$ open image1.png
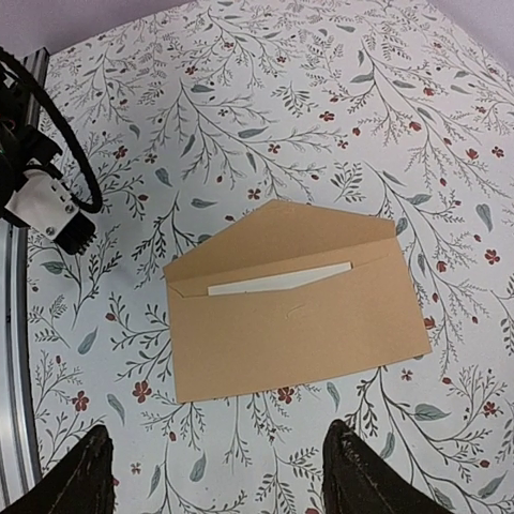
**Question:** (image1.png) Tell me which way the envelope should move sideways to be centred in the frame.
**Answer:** left

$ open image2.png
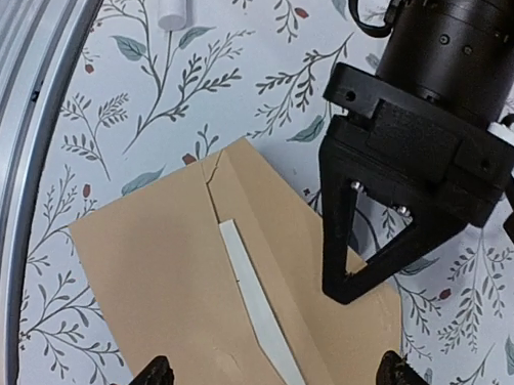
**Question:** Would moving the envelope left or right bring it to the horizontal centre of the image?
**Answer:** right

